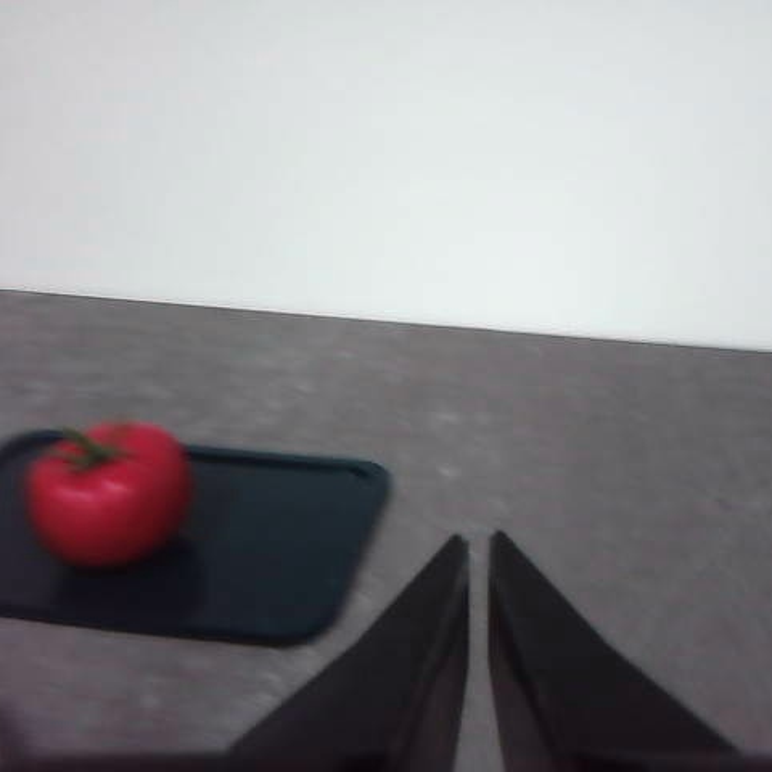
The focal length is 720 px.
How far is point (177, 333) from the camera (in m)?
0.70
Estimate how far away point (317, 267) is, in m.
0.74
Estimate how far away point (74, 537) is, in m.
0.37
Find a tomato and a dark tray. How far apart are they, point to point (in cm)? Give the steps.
Tomato: pixel (110, 491), depth ≈ 36.9 cm
Dark tray: pixel (259, 563), depth ≈ 40.6 cm
Offset across the image ≈ 7.9 cm
Depth offset = 40.6 - 36.9 = 3.7 cm
Distance = sqrt(offset across the image^2 + depth offset^2) = sqrt(7.9^2 + 3.7^2) = 8.7 cm
